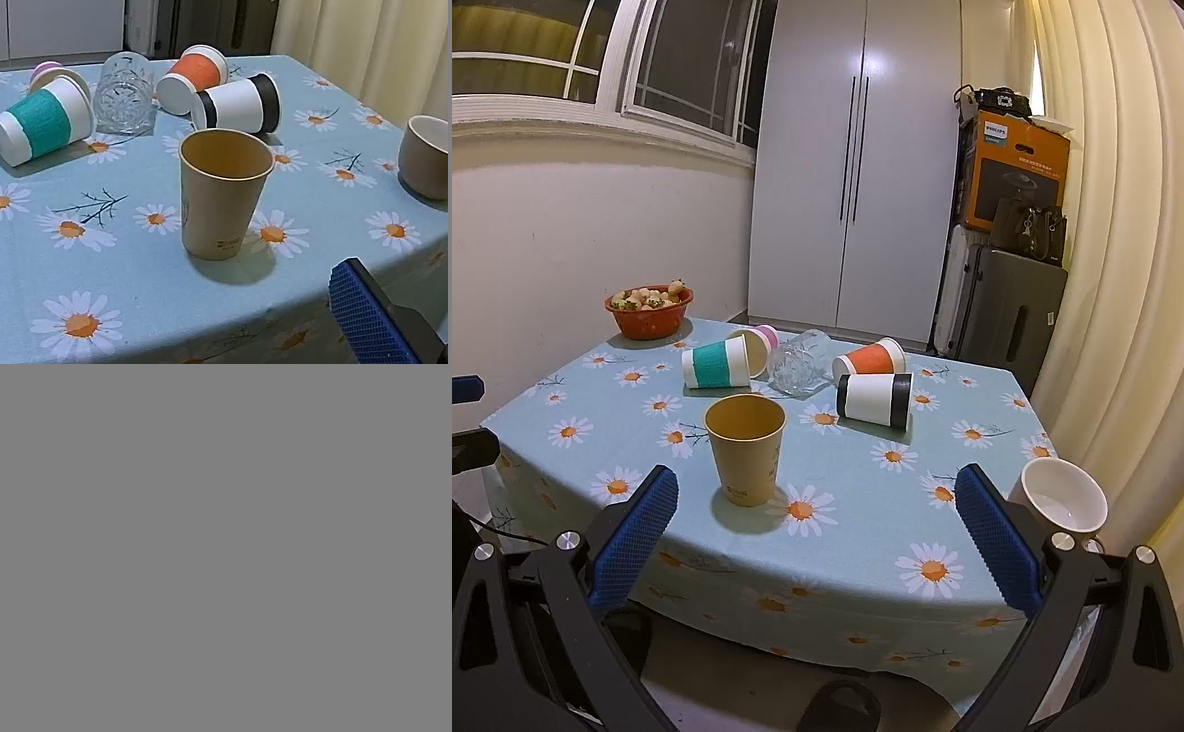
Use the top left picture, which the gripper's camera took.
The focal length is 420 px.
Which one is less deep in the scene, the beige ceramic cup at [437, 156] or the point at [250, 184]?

The point at [250, 184].

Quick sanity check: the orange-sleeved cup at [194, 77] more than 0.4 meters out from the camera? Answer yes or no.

Yes.

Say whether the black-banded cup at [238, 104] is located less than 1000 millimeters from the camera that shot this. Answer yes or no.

Yes.

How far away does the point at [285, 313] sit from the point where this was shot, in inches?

About 12.4 inches.

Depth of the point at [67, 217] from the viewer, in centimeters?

About 34.8 centimeters.

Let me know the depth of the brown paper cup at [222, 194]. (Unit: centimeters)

About 29.0 centimeters.

